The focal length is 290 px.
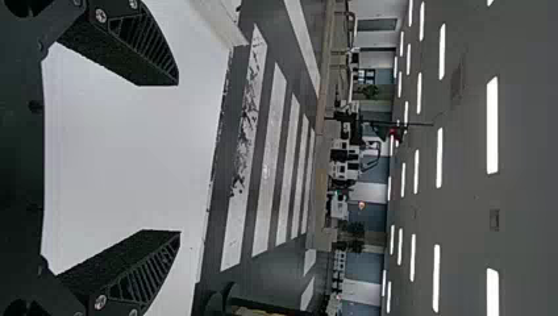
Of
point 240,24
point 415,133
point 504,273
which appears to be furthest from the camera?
point 415,133

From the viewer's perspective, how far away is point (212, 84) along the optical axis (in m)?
0.590

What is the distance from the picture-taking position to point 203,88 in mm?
560

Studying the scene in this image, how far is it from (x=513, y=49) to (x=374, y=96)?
12.594 metres

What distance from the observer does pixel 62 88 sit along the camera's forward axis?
303 millimetres

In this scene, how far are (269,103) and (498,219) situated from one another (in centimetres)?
304.7

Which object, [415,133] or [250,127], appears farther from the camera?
[415,133]

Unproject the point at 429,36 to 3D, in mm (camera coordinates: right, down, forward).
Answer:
(4101, -3386, 7961)

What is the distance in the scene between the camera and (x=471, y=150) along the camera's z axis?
4379mm

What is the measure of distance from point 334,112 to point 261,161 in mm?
4275

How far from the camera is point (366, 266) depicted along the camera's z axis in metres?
14.749

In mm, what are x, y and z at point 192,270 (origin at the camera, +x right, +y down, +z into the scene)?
(-176, 221, 553)

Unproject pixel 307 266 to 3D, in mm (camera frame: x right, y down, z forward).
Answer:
(566, 2617, 6792)

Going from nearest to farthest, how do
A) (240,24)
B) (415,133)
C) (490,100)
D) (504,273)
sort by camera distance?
1. (240,24)
2. (504,273)
3. (490,100)
4. (415,133)

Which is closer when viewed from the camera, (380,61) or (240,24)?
(240,24)

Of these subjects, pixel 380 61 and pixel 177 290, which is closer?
pixel 177 290

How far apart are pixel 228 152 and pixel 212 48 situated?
1.821m

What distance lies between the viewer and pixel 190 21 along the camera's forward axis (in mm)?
497

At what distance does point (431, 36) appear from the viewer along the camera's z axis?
25.309ft

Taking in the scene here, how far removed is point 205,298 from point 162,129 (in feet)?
6.807

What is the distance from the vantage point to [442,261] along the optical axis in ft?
17.574

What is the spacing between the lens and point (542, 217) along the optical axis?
2.594m

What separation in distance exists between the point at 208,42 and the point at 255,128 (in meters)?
2.367
